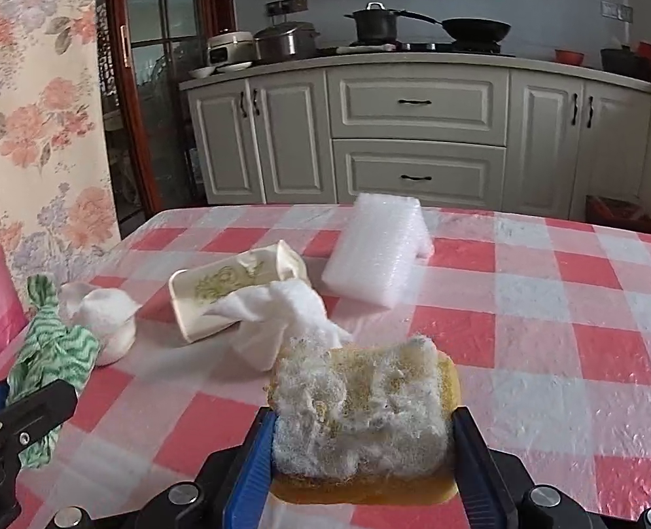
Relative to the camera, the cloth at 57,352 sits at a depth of 0.151 m.
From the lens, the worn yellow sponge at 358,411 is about 0.110 m away.
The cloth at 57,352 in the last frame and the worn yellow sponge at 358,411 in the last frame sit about 0.138 m from each other.
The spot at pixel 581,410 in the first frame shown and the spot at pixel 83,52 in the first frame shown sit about 0.900 m from each other.
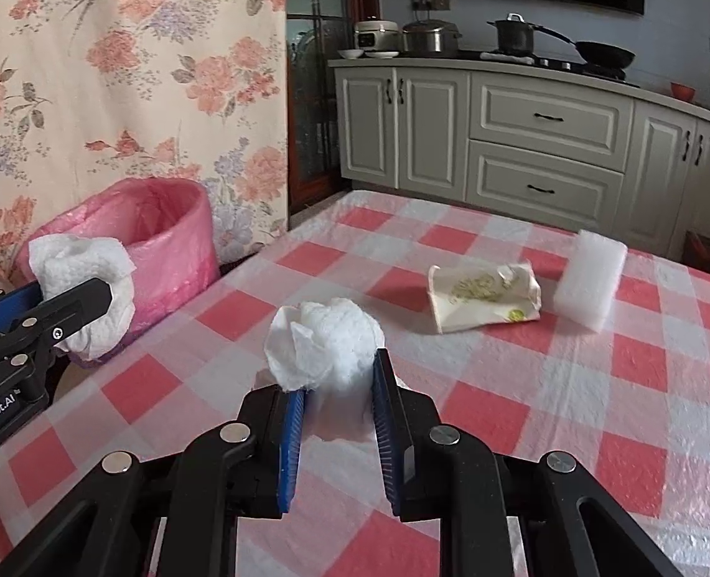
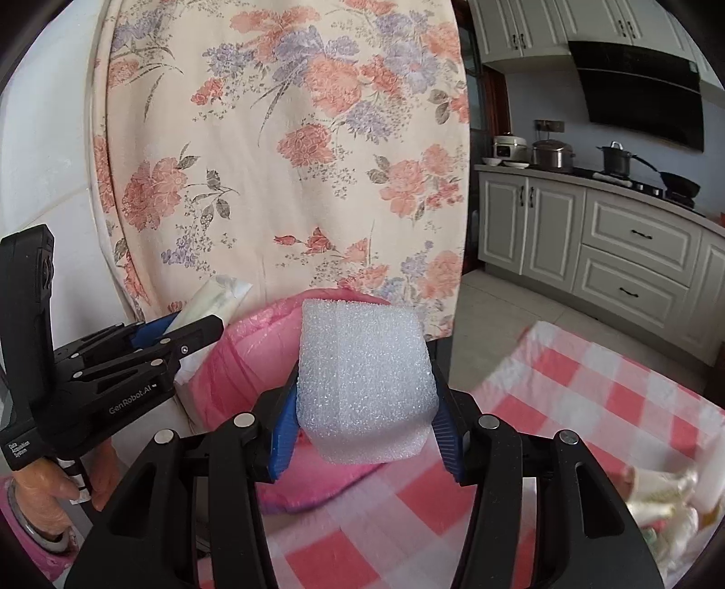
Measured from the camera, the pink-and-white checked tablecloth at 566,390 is 0.255 m away.
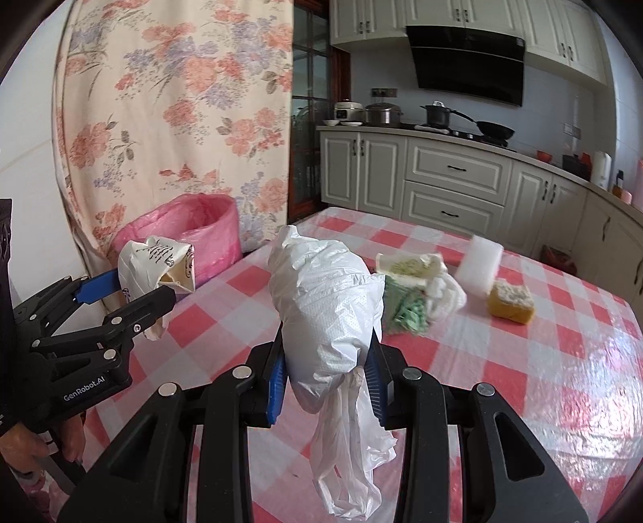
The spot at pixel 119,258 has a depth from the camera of 0.147 m.
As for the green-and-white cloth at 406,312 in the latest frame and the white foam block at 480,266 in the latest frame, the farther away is the white foam block.
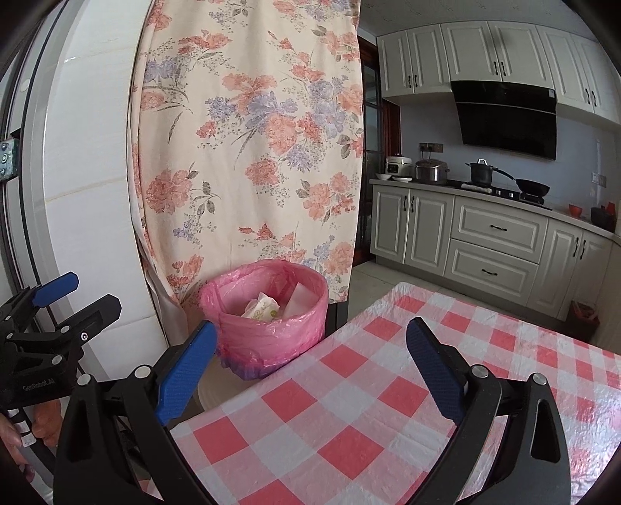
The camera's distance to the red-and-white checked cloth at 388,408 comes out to 0.259 m.
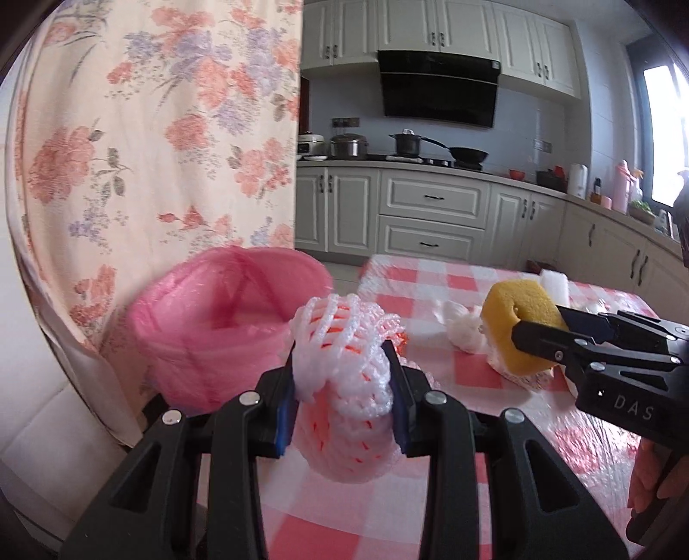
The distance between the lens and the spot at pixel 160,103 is 0.274 m.
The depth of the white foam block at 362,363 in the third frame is 0.104 m.
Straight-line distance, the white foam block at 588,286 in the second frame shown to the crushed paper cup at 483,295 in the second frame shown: 0.098 m.
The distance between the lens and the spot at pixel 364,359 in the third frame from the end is 0.096 m.
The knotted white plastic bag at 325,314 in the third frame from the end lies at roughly 0.092 m from the camera.
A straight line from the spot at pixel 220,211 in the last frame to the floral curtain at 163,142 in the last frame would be 0.182 m long.
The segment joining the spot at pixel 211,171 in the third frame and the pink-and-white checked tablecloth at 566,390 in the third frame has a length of 0.537 m.
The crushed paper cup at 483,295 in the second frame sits 0.303 m from the camera.
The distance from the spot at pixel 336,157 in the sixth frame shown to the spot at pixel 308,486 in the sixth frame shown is 1.977 m.
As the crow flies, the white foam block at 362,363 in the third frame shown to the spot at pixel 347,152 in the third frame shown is 0.391 m.
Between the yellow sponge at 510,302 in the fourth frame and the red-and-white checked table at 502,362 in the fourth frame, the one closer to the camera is the red-and-white checked table.
